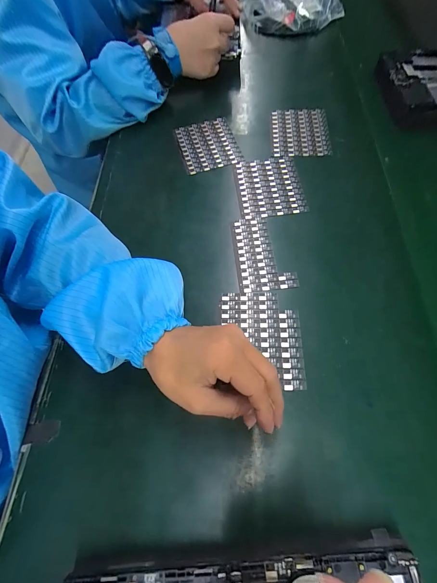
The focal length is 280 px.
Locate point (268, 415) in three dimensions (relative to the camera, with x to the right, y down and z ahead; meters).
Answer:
(0.038, 0.094, 0.211)

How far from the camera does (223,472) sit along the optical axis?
24.6cm

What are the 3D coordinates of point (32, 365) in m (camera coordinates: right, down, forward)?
(-0.167, 0.066, 0.249)

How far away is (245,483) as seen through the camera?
0.788 ft

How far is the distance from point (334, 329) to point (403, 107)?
37.0 centimetres

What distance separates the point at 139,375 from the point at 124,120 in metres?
0.396

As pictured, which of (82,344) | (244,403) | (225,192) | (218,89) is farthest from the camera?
(218,89)

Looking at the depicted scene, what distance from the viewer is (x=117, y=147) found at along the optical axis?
433 mm

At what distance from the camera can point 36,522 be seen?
234 mm

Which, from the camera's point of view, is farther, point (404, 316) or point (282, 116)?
point (282, 116)

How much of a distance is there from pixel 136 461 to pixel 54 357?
0.135 metres

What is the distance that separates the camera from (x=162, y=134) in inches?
17.12

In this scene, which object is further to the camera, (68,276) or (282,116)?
(282,116)

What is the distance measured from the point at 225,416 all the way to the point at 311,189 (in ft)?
1.007

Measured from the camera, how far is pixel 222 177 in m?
0.388

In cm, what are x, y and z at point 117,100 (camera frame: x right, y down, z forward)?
(-15.2, -28.6, 41.6)

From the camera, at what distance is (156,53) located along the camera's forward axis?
40.6 cm

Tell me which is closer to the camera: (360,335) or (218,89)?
(360,335)

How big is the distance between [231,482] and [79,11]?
0.697 m

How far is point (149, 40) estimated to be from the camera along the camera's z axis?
0.403 meters

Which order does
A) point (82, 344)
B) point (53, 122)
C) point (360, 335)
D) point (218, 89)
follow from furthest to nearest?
point (218, 89)
point (53, 122)
point (360, 335)
point (82, 344)

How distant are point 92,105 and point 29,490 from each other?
48.2cm

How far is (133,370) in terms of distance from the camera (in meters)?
0.275
